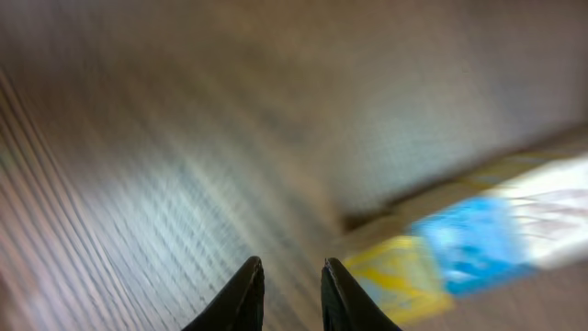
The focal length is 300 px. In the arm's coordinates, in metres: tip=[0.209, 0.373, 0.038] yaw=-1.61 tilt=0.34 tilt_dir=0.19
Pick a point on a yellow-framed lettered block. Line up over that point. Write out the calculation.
Yellow-framed lettered block: pixel (392, 269)
Going straight down, the gripper lands at: (299, 228)
Offset right in the picture ≈ 0.035 m
Offset up in the picture ≈ -0.005 m
Picture right, in the arm's axes = (cos(yaw), sin(yaw)) = (cos(-1.61), sin(-1.61)) = (-0.039, -0.999)
Picture up, in the arm's axes = (-sin(yaw), cos(yaw)) = (0.999, -0.039)
Move = offset right × picture right + offset up × picture up = 0.035 × (-0.039, -0.999) + (-0.005) × (0.999, -0.039) = (-0.006, -0.035) m
Target = tip + move = (0.209, 0.373) + (-0.006, -0.035) = (0.203, 0.338) m
Length of the move = √((-0.006)² + (-0.035)²) = 0.036 m
Lined up already (within 0.02 m)? 0.036 ≥ 0.02, so no
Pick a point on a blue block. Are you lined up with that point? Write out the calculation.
Blue block: pixel (469, 233)
Going straight down, the gripper lands at: (299, 228)
Offset right in the picture ≈ 0.062 m
Offset up in the picture ≈ 0.010 m
Picture right, in the arm's axes = (cos(yaw), sin(yaw)) = (cos(-1.61), sin(-1.61)) = (-0.039, -0.999)
Picture up, in the arm's axes = (-sin(yaw), cos(yaw)) = (0.999, -0.039)
Move = offset right × picture right + offset up × picture up = 0.062 × (-0.039, -0.999) + 0.010 × (0.999, -0.039) = (0.008, -0.062) m
Target = tip + move = (0.209, 0.373) + (0.008, -0.062) = (0.217, 0.311) m
Length of the move = √(0.008² + (-0.062)²) = 0.063 m
Lined up (within 0.02 m)? 0.063 ≥ 0.02, so no
